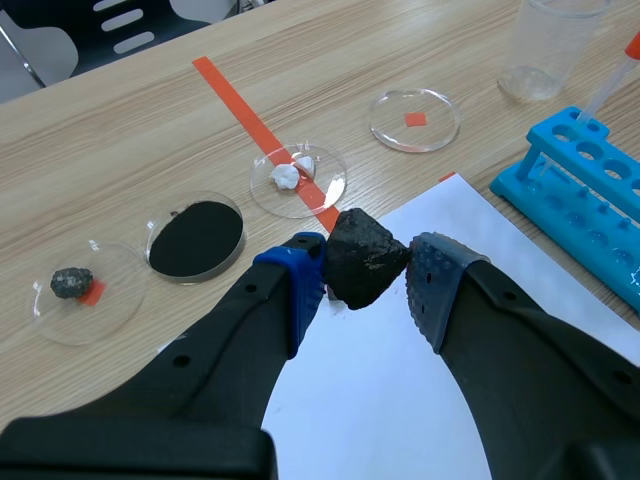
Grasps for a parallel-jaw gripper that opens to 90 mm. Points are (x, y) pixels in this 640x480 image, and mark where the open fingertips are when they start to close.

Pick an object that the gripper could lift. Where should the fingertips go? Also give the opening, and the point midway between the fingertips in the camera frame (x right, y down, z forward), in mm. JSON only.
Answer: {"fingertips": [[66, 263], [87, 315]], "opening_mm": 57, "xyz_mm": [-199, 33, 314]}

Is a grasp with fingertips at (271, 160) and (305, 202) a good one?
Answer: Yes

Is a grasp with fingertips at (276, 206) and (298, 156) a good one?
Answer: No

